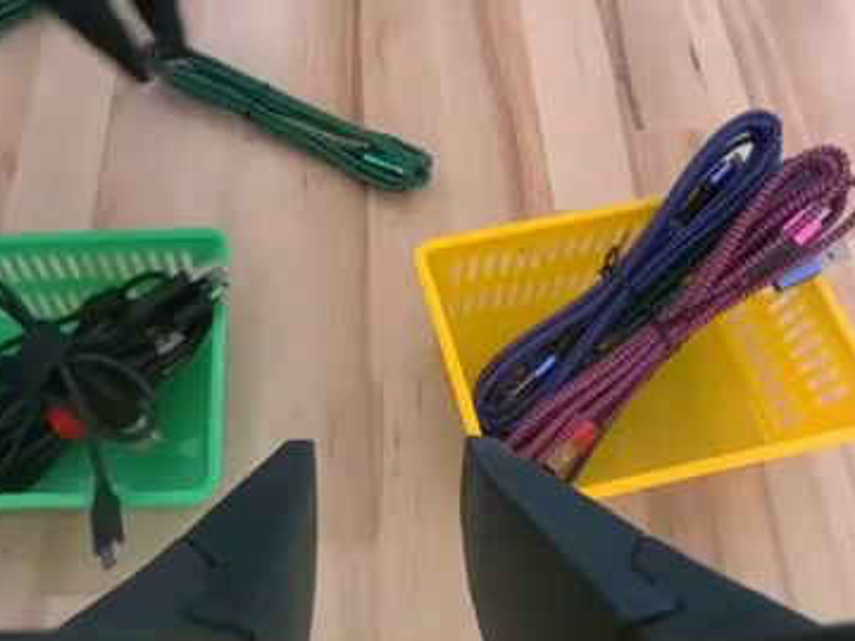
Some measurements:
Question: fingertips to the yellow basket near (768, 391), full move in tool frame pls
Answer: 17.8cm right, 8.0cm down, 20.1cm forward

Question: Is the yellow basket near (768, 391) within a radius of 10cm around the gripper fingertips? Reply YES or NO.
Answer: NO

